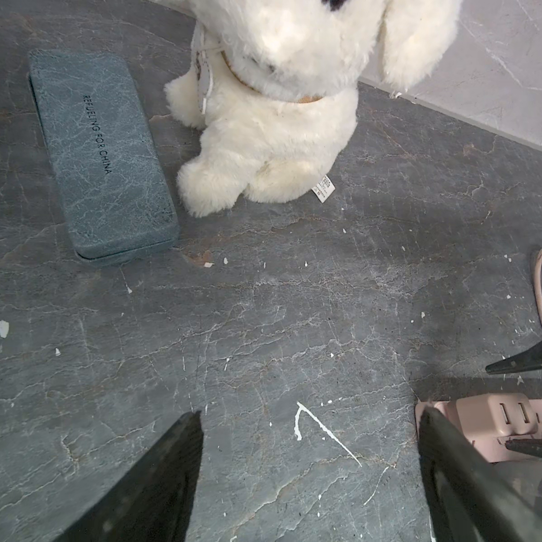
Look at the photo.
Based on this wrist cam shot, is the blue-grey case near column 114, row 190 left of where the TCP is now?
yes
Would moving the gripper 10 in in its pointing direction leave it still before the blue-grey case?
no
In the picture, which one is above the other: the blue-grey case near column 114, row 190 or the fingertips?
the blue-grey case near column 114, row 190
